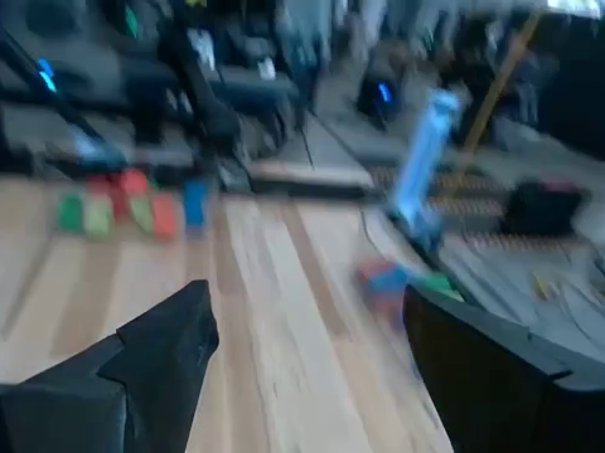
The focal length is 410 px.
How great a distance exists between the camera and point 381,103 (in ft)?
17.709

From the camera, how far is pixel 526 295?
8.459 ft

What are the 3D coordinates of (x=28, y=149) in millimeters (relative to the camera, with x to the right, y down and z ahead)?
(-501, -142, 709)

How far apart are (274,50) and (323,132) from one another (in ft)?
13.636

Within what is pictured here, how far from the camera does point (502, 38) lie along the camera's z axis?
15.827 feet

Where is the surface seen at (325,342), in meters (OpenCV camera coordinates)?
(0.027, 0.141, 0.497)

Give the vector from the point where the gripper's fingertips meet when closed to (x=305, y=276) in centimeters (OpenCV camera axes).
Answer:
(0.0, 5.5, 50.0)

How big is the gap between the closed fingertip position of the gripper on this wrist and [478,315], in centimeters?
4.1

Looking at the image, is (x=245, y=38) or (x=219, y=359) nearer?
(x=219, y=359)

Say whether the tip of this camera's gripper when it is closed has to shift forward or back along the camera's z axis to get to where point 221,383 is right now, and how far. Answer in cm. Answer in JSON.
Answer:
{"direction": "forward", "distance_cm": 30.1}

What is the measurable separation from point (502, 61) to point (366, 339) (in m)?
5.316

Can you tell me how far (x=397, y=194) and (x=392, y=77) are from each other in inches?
139.73

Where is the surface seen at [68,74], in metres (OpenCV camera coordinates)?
(-0.624, -0.405, 1.043)

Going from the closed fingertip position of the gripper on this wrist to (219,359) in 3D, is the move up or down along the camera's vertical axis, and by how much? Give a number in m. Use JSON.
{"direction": "down", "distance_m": 0.125}

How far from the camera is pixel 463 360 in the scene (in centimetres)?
8.2

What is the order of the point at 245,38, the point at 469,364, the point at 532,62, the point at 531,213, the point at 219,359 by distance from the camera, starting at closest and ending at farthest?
1. the point at 469,364
2. the point at 219,359
3. the point at 245,38
4. the point at 531,213
5. the point at 532,62

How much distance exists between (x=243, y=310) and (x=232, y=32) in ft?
1.211

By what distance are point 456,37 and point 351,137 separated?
188.7 centimetres

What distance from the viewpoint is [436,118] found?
2.199m

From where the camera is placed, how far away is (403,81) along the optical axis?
549.9 centimetres

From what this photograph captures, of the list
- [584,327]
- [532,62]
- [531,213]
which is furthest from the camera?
[532,62]

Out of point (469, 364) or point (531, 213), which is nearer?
point (469, 364)

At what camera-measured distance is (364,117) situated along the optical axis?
5558 millimetres

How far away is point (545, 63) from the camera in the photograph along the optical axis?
484.4 centimetres

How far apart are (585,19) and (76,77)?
5275 millimetres

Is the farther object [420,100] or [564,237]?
[420,100]

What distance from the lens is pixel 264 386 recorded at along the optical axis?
16.49 inches
